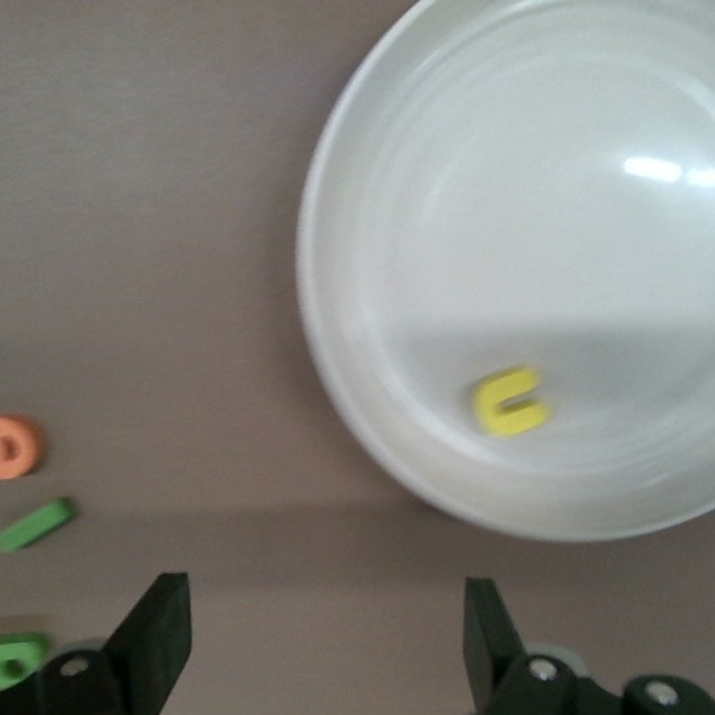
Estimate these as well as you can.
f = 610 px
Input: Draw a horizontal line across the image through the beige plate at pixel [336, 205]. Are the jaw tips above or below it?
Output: below
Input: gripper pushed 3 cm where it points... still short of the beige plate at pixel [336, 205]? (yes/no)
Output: yes
